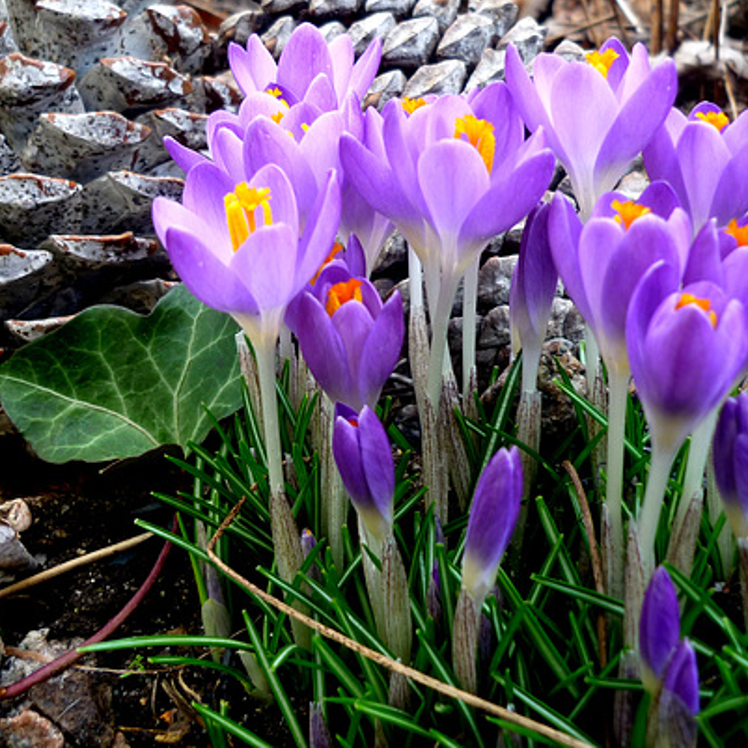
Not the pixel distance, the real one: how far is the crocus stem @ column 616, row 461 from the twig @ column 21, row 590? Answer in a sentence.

The straight-line distance between the crocus stem @ column 616, row 461 and the twig @ column 21, row 590 is 5.8 inches.

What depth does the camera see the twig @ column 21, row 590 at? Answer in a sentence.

The twig @ column 21, row 590 lies at roughly 11.5 inches from the camera.

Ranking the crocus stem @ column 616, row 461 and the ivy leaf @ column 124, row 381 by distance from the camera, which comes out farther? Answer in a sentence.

Between the crocus stem @ column 616, row 461 and the ivy leaf @ column 124, row 381, the one lying at greater depth is the ivy leaf.

